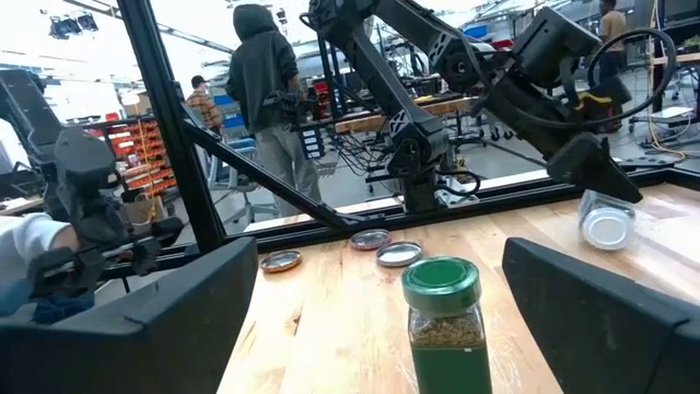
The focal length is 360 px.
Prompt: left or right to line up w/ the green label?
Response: Right

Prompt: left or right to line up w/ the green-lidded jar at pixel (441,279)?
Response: Right

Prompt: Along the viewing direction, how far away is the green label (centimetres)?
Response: 20 cm

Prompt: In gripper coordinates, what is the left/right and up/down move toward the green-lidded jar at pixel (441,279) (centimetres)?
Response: Right by 4 cm, down by 6 cm

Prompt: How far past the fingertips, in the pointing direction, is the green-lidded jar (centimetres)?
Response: 8 cm

